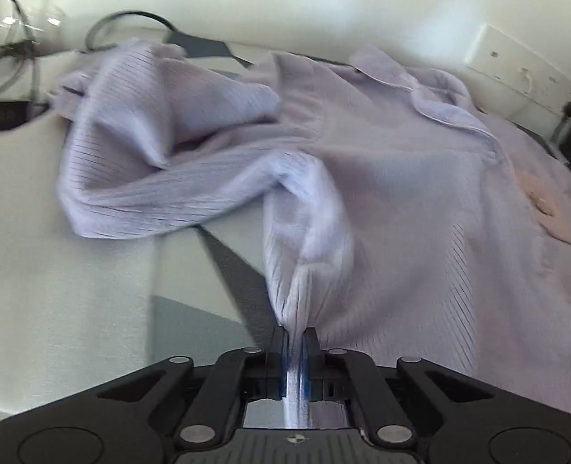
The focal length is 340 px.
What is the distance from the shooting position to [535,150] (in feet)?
1.406

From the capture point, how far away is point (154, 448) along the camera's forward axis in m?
0.050

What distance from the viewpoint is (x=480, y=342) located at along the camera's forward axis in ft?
0.570

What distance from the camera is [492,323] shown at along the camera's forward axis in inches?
7.34

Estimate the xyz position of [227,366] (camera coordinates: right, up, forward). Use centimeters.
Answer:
(-1.7, -3.8, 8.9)

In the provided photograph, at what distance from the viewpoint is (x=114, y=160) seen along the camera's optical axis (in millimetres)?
176

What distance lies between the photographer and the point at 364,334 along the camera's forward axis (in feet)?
0.536

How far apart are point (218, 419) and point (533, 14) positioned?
2.259ft

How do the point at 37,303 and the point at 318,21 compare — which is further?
the point at 318,21

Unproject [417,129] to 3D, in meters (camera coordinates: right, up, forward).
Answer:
(0.137, 0.110, 0.325)

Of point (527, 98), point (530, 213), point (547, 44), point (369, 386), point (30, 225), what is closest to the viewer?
point (369, 386)

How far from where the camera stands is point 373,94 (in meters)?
0.370

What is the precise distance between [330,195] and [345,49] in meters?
0.381

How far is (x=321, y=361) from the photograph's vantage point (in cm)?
10.2

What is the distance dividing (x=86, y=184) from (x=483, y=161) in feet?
1.090

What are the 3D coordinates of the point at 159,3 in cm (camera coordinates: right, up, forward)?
(-18.3, 33.6, 38.3)

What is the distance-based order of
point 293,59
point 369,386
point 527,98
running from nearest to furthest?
point 369,386 → point 293,59 → point 527,98

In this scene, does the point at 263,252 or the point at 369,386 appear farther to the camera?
the point at 263,252

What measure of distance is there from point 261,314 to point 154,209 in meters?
0.085

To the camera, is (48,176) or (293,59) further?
(293,59)

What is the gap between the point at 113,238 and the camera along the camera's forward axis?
19.1cm

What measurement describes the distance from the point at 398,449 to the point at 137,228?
6.93 inches

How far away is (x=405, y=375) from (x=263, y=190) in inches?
5.88
